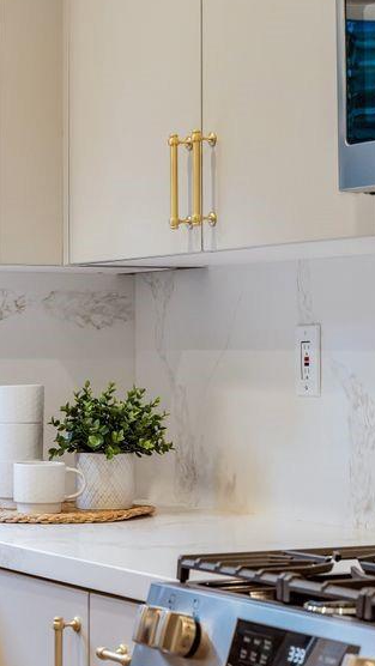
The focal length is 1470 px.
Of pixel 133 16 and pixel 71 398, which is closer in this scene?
pixel 133 16

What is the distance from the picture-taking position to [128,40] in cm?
256

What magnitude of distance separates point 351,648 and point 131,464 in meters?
1.38

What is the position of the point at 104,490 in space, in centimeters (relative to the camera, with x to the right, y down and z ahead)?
(-15, 29, 274)

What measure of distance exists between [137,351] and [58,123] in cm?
57

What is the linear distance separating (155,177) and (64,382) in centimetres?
72

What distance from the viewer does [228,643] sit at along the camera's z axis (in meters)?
1.63

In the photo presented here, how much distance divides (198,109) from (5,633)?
0.88 m

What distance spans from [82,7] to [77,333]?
708 millimetres

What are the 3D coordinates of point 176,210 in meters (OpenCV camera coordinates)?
(-0.02, -0.20, 2.38)

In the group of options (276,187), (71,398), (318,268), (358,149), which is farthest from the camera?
(71,398)

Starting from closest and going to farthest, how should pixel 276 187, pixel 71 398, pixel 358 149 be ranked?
1. pixel 358 149
2. pixel 276 187
3. pixel 71 398

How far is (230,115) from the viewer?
7.45ft

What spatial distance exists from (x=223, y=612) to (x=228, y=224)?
0.78 m

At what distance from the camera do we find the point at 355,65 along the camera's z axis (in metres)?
1.83

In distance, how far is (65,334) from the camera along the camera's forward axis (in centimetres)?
307

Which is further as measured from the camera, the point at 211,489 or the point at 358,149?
the point at 211,489

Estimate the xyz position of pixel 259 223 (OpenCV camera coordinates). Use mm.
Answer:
(107, -163, 2196)

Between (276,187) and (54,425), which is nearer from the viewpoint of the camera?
(276,187)

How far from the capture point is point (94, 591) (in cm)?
205

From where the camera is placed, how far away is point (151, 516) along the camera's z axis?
271 cm

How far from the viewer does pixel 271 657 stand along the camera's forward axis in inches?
61.1

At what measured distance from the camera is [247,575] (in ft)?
5.58
